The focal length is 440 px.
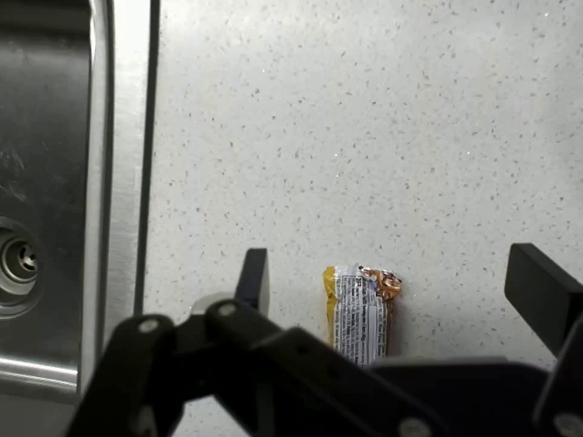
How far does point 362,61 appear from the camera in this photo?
29.9cm

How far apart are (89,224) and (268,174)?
142 millimetres

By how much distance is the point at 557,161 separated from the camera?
0.956 ft

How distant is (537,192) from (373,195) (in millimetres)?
110

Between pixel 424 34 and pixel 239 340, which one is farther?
pixel 424 34

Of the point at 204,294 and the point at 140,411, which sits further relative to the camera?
the point at 204,294

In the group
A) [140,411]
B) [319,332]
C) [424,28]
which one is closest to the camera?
[140,411]

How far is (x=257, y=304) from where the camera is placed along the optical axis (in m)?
0.121

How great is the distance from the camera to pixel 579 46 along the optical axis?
281 millimetres

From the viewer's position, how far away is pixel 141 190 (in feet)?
1.077

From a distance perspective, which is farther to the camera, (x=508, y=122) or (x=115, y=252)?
(x=115, y=252)

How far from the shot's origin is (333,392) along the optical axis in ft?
0.257

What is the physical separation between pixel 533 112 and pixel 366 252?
0.146 metres

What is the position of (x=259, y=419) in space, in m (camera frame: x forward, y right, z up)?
(0.099, -0.007, -0.044)

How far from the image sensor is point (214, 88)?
31.4 cm

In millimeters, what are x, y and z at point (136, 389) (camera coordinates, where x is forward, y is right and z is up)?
(87, -30, -33)

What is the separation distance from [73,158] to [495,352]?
43.0 centimetres

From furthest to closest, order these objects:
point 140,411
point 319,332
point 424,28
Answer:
point 319,332
point 424,28
point 140,411

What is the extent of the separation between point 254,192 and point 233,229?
3.1cm

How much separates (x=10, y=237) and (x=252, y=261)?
1.532 feet

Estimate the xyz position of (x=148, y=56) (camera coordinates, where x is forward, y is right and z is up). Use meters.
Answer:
(0.316, -0.101, 0.115)

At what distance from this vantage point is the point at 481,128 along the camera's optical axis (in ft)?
0.968

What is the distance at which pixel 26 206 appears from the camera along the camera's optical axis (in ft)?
1.586
